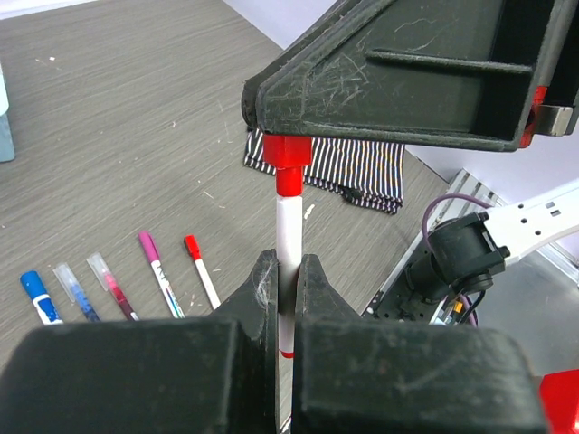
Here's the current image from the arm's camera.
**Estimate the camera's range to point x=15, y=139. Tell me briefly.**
Close to 447 mm.

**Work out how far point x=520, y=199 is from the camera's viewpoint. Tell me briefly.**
677 mm from the camera.

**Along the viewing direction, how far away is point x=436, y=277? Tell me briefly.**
It's about 465 mm away.

